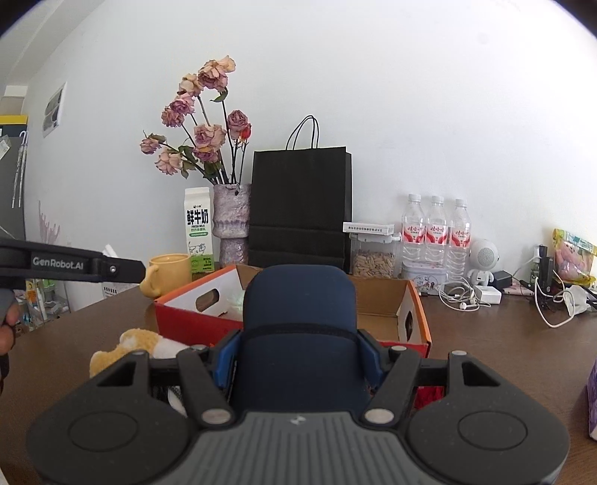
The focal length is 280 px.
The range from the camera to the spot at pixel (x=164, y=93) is 838 mm.
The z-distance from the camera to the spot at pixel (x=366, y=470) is 39 mm.
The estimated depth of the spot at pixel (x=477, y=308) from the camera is 491 mm.
